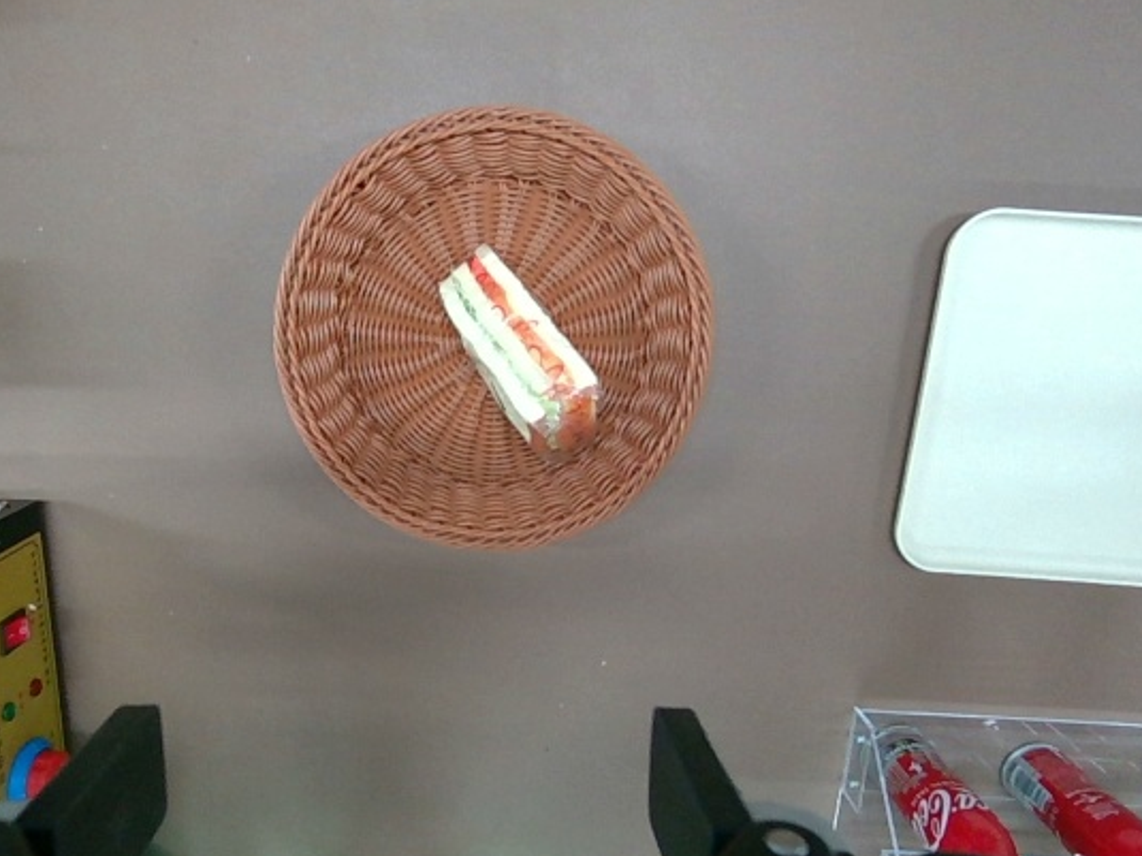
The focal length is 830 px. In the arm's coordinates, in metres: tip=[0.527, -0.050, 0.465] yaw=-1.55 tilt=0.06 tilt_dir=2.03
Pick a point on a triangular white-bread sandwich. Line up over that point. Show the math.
Triangular white-bread sandwich: pixel (543, 385)
Going straight down, the gripper lands at: (487, 409)
Error right in the image ~ 0.037 m
Error up in the image ~ 0.030 m
Image right, in the arm's axes = (cos(yaw), sin(yaw)) = (cos(-1.55), sin(-1.55)) = (0.021, -1.000)
Image up, in the arm's axes = (-sin(yaw), cos(yaw)) = (1.000, 0.021)
Move = error right * image right + error up * image up = 0.037 * (0.021, -1.000) + 0.030 * (1.000, 0.021) = (0.031, -0.036) m
New position = tip + move = (0.527, -0.050) + (0.031, -0.036) = (0.558, -0.086) m
Distance to move = sqrt(0.031**2 + (-0.036)**2) = 0.048 m
Lined up to begin with (within 0.02 m)? 0.048 >= 0.02, so no
